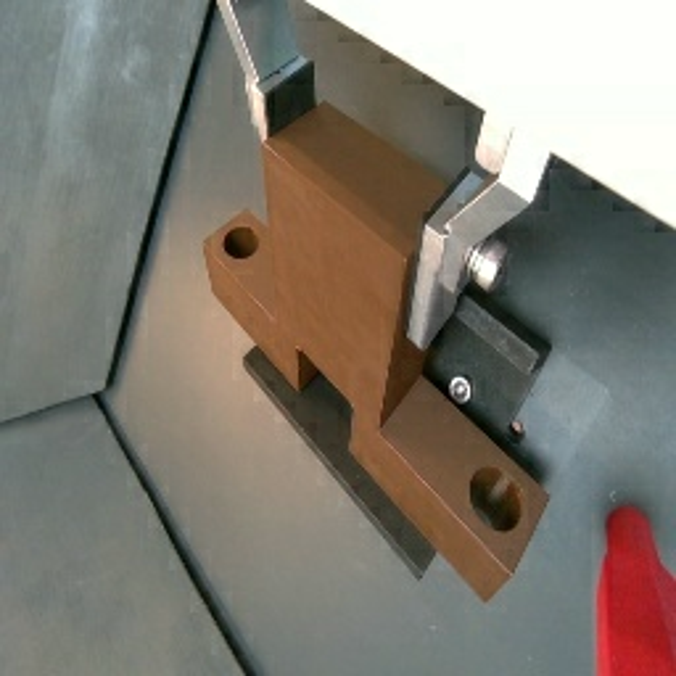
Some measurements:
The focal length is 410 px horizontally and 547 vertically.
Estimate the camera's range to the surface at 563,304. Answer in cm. 17.3 cm, roughly.
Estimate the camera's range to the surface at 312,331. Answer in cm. 16.0 cm, roughly.
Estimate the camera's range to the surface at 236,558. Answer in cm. 28.1 cm, roughly.
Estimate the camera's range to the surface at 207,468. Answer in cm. 29.5 cm, roughly.
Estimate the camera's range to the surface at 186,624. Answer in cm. 28.3 cm, roughly.
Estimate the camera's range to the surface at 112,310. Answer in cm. 33.2 cm, roughly.
